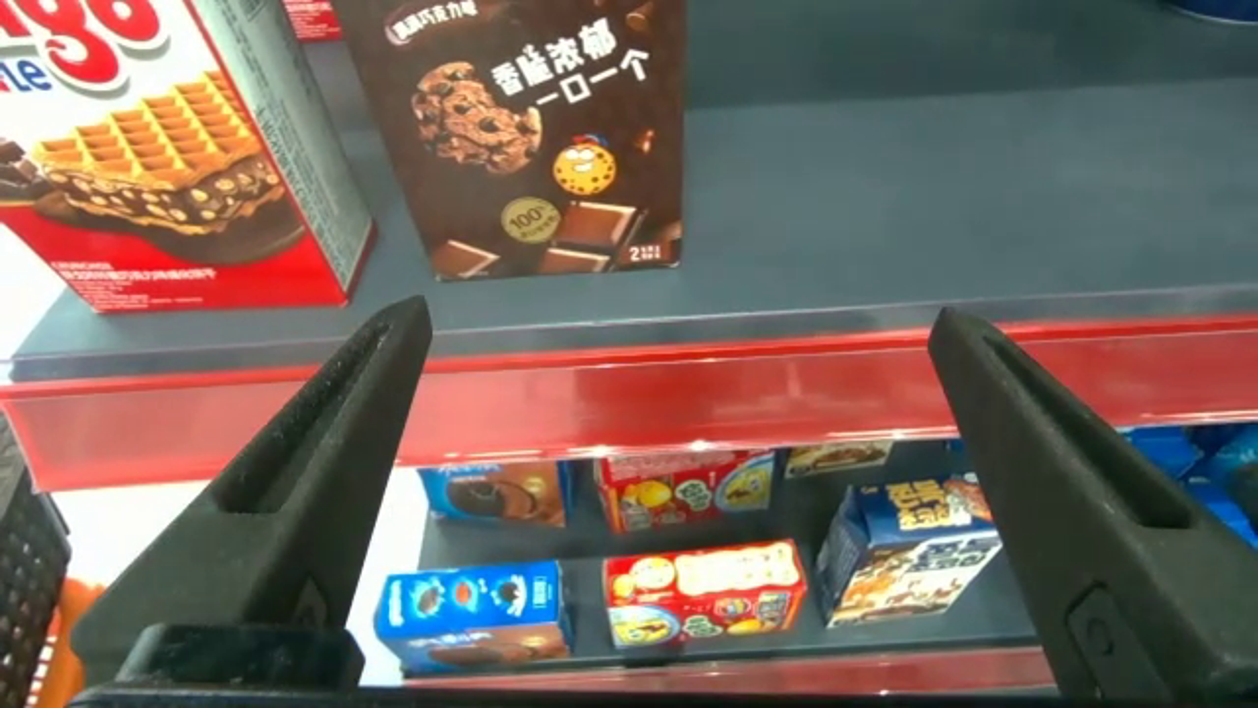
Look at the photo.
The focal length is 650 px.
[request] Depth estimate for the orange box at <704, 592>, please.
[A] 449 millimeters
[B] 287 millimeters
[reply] [A]
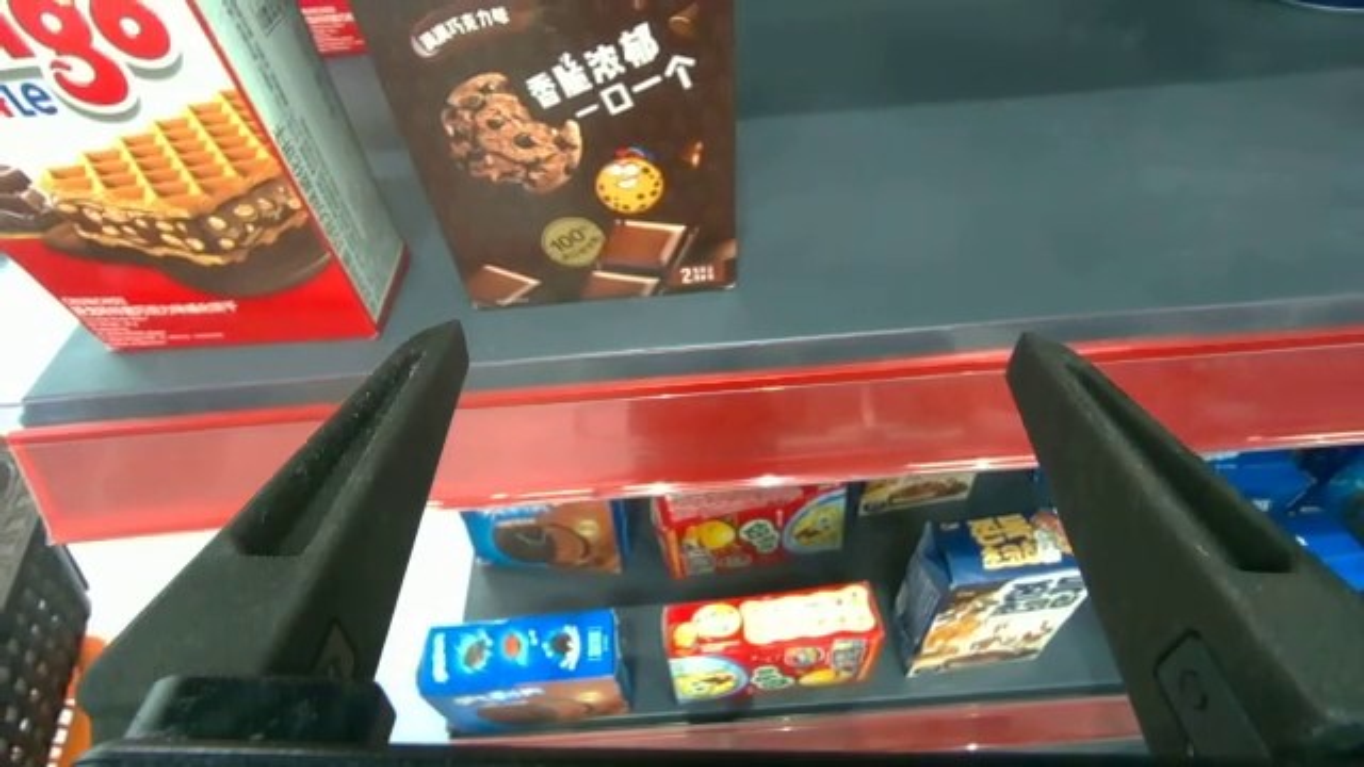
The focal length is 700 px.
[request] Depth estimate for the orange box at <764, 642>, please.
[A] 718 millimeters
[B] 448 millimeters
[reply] [B]
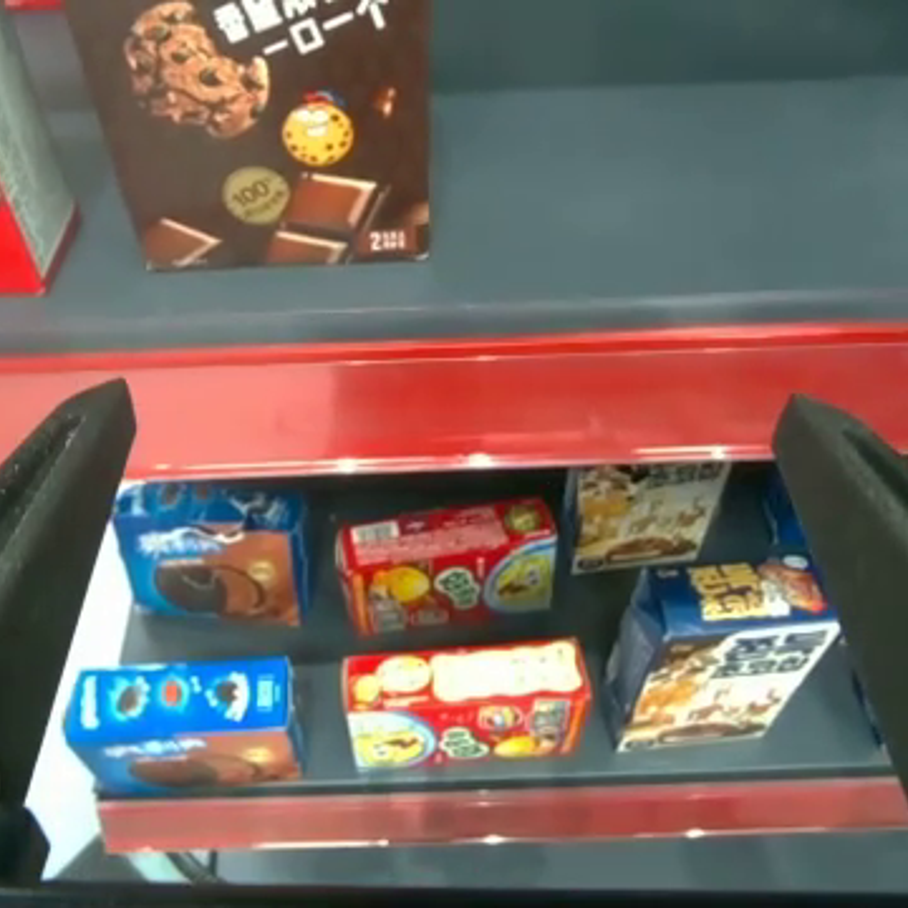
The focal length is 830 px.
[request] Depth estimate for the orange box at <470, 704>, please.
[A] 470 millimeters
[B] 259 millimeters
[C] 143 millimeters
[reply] [A]
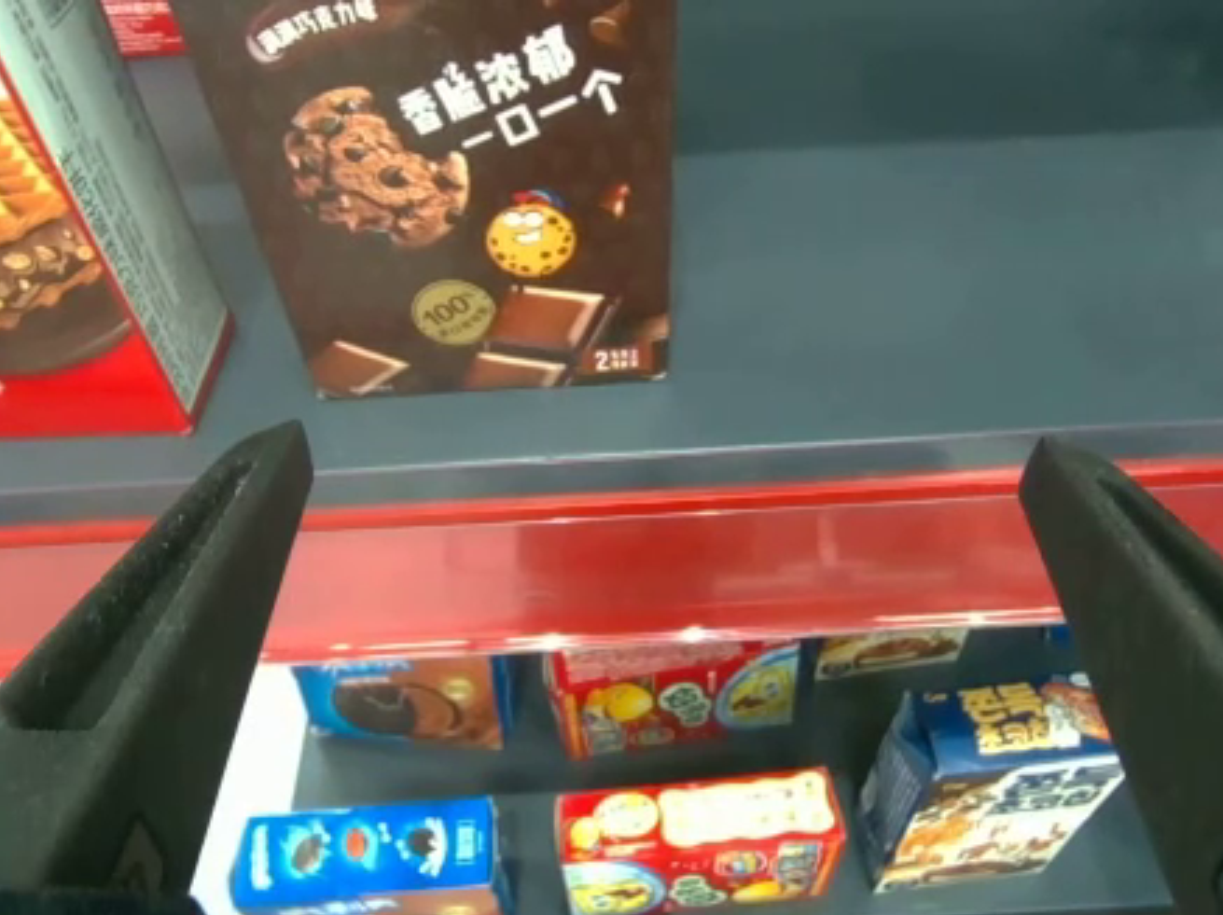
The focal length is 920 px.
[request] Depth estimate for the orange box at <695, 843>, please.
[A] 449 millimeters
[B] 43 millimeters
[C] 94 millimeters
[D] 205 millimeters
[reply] [A]
